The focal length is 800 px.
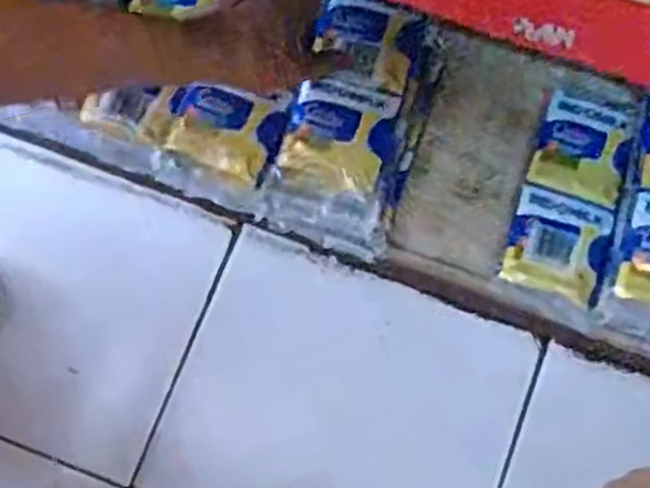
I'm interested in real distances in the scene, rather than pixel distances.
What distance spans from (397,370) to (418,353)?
25mm

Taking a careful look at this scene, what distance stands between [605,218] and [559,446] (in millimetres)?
206

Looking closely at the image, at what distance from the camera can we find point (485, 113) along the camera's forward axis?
711 millimetres

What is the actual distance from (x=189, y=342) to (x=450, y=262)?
0.252 metres

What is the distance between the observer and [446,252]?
2.207ft

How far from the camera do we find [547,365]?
28.06 inches

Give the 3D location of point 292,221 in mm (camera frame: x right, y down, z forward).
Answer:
(-26, -17, 639)

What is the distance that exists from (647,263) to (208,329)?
0.381 metres

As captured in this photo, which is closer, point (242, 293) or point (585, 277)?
point (585, 277)

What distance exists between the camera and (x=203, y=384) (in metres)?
0.725

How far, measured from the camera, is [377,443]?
0.706 m

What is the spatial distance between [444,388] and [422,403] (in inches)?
0.96

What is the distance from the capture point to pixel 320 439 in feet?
2.341

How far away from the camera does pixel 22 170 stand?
759 mm

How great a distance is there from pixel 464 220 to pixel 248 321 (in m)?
0.219

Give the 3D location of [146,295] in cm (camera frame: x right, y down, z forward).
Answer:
(-16.7, 4.8, 74.3)

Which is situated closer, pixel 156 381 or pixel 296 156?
pixel 296 156

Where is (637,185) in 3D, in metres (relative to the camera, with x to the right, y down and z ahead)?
(0.234, -0.043, 0.603)

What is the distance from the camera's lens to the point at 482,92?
0.709 metres

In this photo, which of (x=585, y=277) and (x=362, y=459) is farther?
(x=362, y=459)

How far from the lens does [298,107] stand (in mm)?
622
